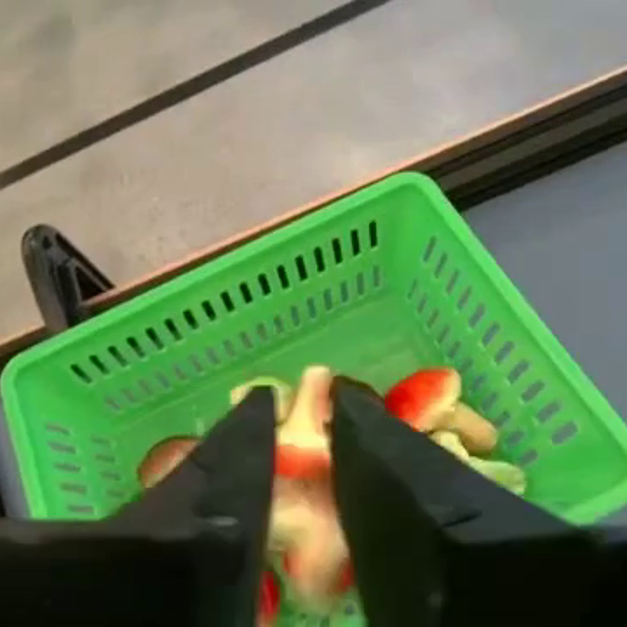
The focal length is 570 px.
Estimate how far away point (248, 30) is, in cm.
158.0
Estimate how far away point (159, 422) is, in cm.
22.3
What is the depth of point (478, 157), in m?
0.237
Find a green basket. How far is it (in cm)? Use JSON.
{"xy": [371, 293], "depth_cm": 22.1}
